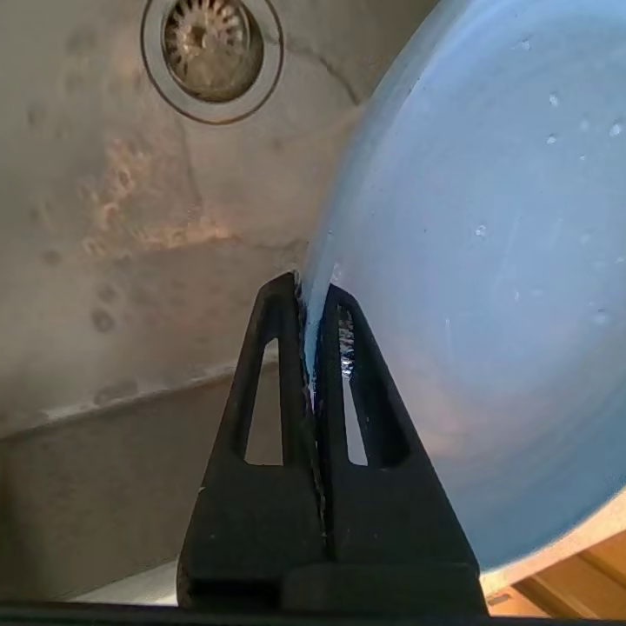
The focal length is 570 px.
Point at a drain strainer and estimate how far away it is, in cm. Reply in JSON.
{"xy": [210, 37], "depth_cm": 46.4}
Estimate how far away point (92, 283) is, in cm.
46.3
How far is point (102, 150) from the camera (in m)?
0.453
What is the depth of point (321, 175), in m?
0.509
